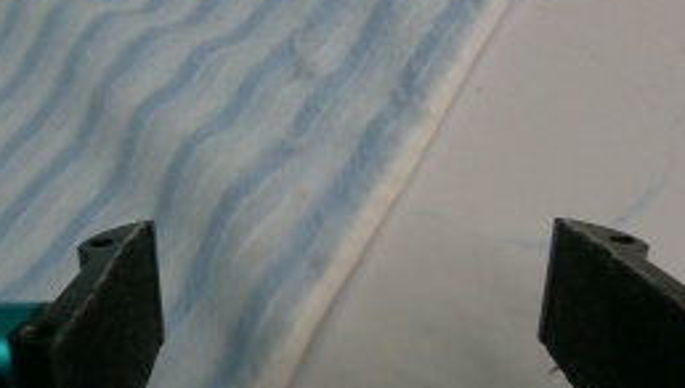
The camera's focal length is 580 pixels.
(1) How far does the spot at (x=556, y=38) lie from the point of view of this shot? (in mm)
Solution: 168 mm.
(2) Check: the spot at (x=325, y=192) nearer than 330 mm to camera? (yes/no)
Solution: yes
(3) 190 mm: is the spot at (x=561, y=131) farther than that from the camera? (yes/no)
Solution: no
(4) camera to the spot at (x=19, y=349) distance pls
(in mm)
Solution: I'd say 62 mm.
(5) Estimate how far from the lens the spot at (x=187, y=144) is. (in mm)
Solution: Approximately 154 mm.
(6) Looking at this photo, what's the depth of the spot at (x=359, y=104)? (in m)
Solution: Depth: 0.158 m.
